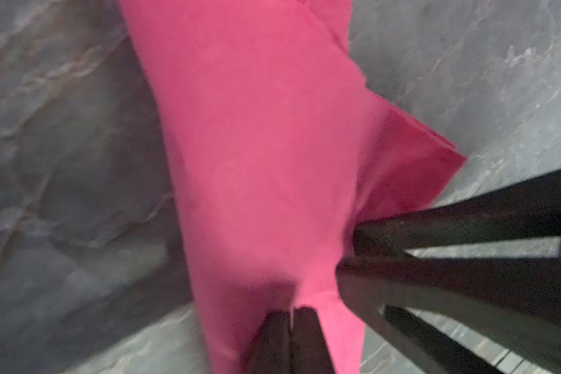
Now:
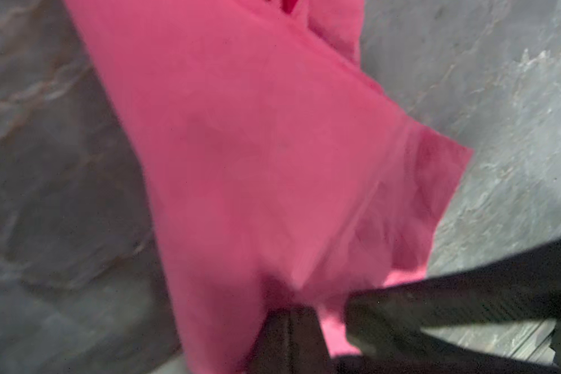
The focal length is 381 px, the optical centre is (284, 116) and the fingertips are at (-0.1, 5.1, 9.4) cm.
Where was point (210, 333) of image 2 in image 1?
[221, 297]
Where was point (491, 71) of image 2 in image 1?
[477, 66]
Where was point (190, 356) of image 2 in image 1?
[201, 318]
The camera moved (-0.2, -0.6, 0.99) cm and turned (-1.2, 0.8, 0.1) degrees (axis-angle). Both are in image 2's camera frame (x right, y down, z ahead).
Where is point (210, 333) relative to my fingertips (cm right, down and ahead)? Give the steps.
Match in image 1: (221, 297)
Lens distortion: small
With the camera's turn undone = (221, 297) rotated by (1.2, -0.8, -0.1) degrees = (216, 288)
Parallax in y = 288 − 333 = -45 px
Pixels from centre = 288 − 116 = 172 px
Depth = (focal length × move down − pixels from centre × move ahead) / parallax = (381 × (-0.6) − 172 × 0.99) / (-45) = (-228.6 − 170.28) / (-45) = -398.88 / (-45) = 8.9 cm
Right of the camera ≈ -1.7 cm
Down from the camera ≈ 4.7 cm
From the fingertips = (right, down, depth) − fingertips = (-1.7, 4.7, 8.9) − (-0.1, 5.1, 9.4) = (-1.6, -0.4, -0.5) cm
Would the fingertips close on that exact spot? yes
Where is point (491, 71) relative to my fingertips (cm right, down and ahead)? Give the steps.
Match in image 1: (477, 66)
Lens distortion: small
With the camera's turn undone = (477, 66) rotated by (1.2, -0.8, -0.1) degrees = (471, 58)
Parallax in x = 471 − 491 = -20 px
Pixels from centre = 471 − 284 = 187 px
Depth = (focal length × move right − pixels from centre × move ahead) / parallax = (381 × (-0.2) − 187 × 0.99) / (-20) = (-76.2 − 185.13) / (-20) = -261.33 / (-20) = 13.1 cm
Right of the camera = (x − centre x) × depth / focal length = (491 − 284) × 13.1 / 381 = 7.1 cm
Down from the camera = (y − centre y) × depth / focal length = (71 − 116) × 13.1 / 381 = -1.5 cm
From the fingertips = (right, down, depth) − fingertips = (7.1, -1.5, 13.1) − (-0.1, 5.1, 9.4) = (7.2, -6.6, 3.7) cm
Would the fingertips close on that exact spot? no
